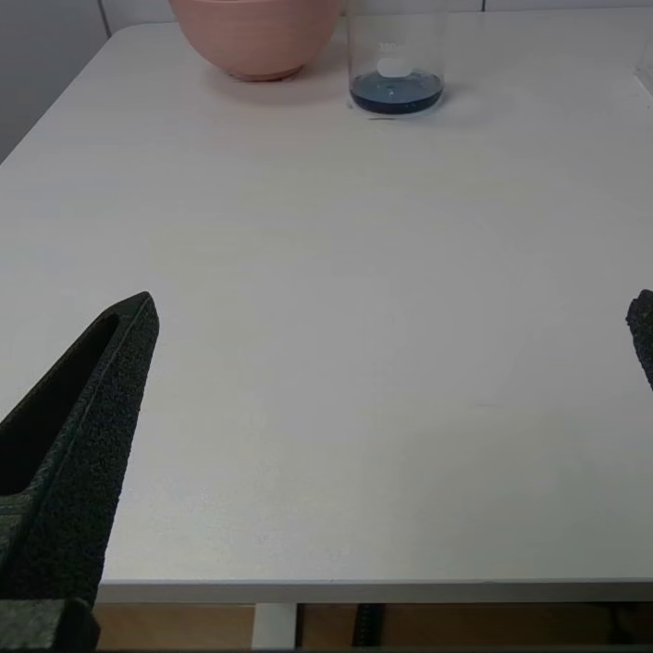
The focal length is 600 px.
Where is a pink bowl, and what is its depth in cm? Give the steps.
Position in the image: (259, 38)
Endpoints: (189, 40), (328, 40)
Size in pixels = 328 - 189 = 139 px
Physical size ~ 11.3 cm
Depth = focal length * physical size / size in pixels = 600 * 11.3 / 139 = 48.8 cm
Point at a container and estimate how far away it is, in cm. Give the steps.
Position in the image: (395, 40)
Endpoints: (349, 57), (444, 57)
Size in pixels = 444 - 349 = 95 px
Physical size ~ 7.3 cm
Depth = focal length * physical size / size in pixels = 600 * 7.3 / 95 = 46.1 cm
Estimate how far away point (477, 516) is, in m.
0.219
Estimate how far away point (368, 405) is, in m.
0.259
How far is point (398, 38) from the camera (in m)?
0.450
